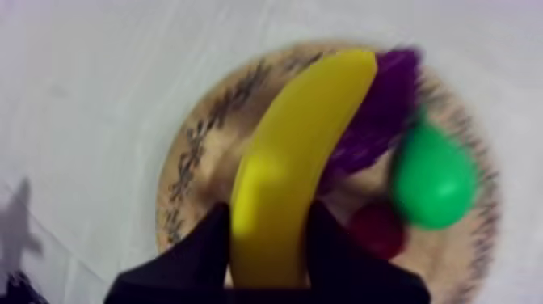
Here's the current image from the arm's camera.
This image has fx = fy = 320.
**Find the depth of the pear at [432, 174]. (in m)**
~0.181 metres.

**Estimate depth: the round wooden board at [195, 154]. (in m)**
~0.256 metres.

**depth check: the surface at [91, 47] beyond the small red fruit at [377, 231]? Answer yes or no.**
Yes.

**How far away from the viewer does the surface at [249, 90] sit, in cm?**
~25.0 centimetres.

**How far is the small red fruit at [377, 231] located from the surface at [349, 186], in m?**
~0.049 metres.

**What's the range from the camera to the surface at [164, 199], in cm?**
~25.7 centimetres.

